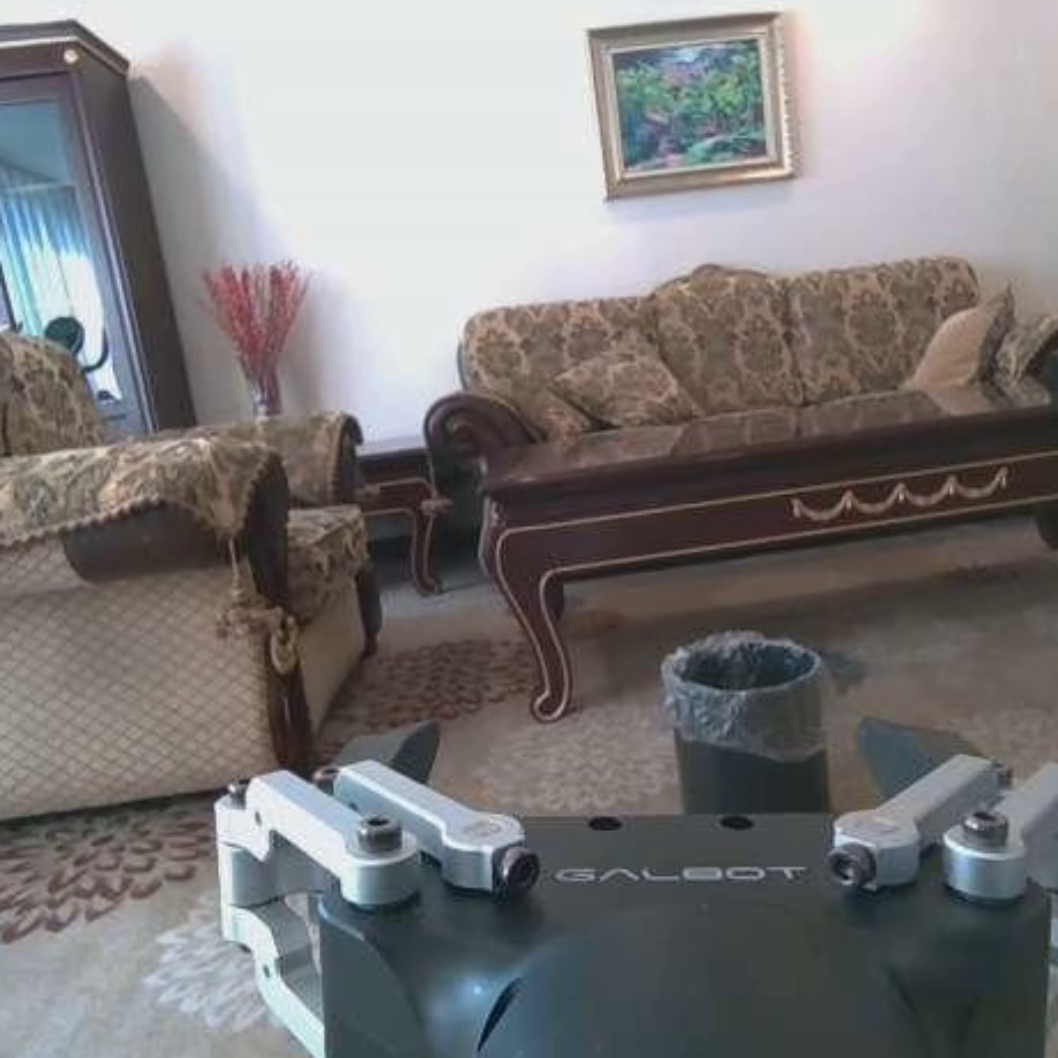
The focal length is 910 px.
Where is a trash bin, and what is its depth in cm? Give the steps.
Pixel: (767, 718)
Edge pixels: (672, 723), (822, 723)
Size in pixels = 822 - 672 = 150 px
Physical size ~ 20.2 cm
Distance from the camera = focal length * physical size / size in pixels = 910 * 20.2 / 150 = 122.5 cm
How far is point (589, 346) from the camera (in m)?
3.457
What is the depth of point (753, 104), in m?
3.656
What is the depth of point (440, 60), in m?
3.543
